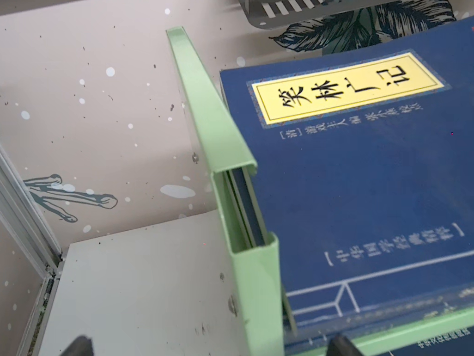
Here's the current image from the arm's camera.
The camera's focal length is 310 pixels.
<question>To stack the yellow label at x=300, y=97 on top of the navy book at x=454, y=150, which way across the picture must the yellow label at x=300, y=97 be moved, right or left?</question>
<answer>Right.</answer>
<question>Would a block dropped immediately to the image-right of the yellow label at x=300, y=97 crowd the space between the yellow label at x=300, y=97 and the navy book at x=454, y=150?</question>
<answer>Yes.</answer>
